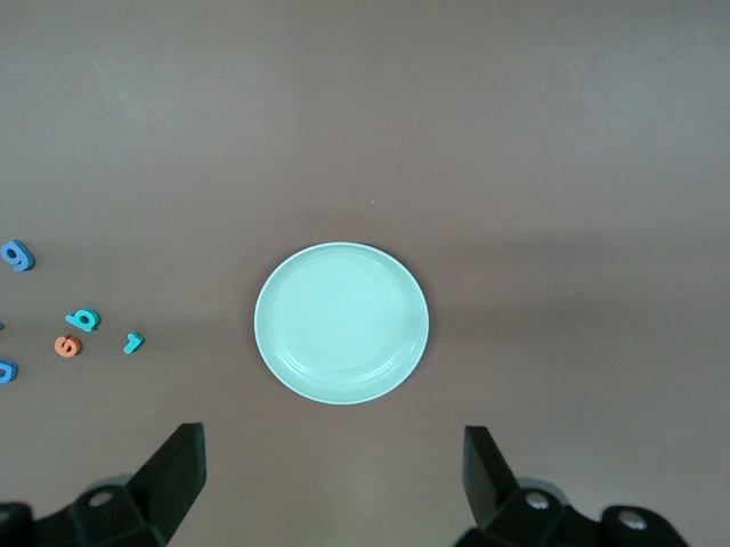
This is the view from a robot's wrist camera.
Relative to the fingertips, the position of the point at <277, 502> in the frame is lower.
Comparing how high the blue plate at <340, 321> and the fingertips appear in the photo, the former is higher.
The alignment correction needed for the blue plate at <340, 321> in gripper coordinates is 1.8 cm left and 3.7 cm down.
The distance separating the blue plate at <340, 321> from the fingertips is 35.9 cm.
